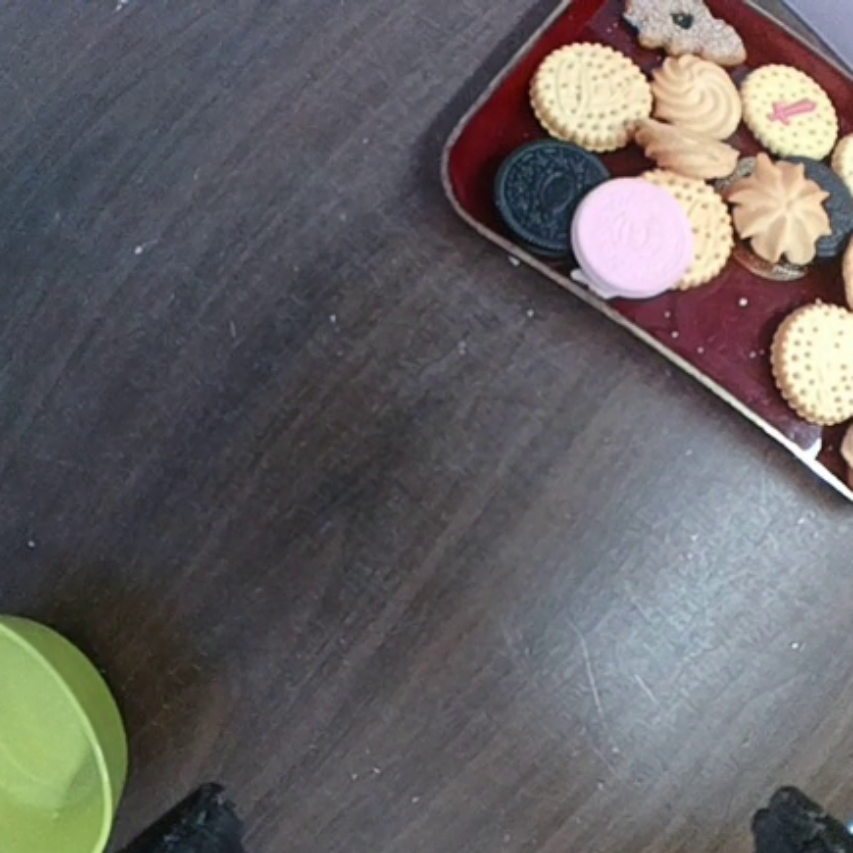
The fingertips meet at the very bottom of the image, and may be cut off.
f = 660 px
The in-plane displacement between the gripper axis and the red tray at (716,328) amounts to 8.5 cm to the right and 4.5 cm up.
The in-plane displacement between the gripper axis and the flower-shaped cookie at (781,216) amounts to 10.8 cm to the right and 9.1 cm up.
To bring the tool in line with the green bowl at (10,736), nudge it left.
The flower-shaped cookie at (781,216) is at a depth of 22.0 cm.
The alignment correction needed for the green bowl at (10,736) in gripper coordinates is 21.1 cm to the left and 10.1 cm down.
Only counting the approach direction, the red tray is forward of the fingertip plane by 18.4 cm.
